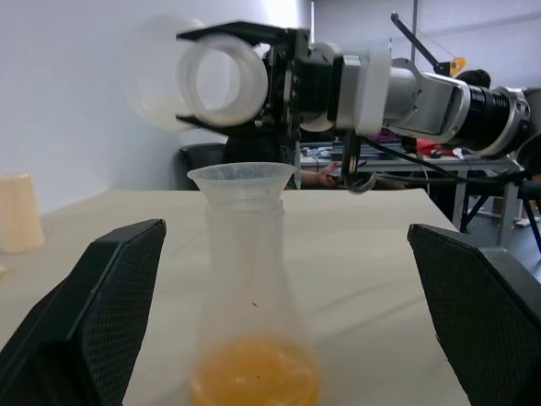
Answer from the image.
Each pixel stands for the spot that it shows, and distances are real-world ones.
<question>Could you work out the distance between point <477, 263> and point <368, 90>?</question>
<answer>It comes to 20.8cm.</answer>
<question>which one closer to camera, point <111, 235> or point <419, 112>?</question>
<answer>Point <111, 235> is closer to the camera.</answer>
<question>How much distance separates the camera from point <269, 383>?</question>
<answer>Roughly 23.3cm.</answer>
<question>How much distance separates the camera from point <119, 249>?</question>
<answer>The camera is 7.1cm from point <119, 249>.</answer>
